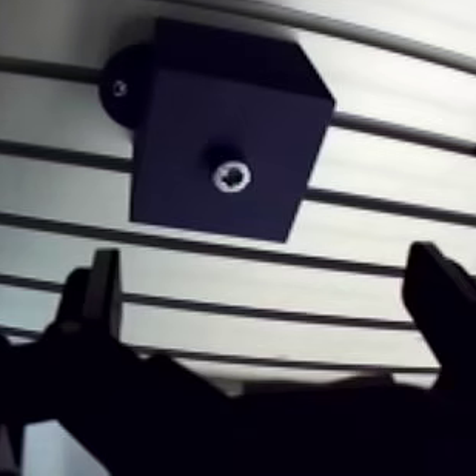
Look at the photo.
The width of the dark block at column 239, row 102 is 3 in.
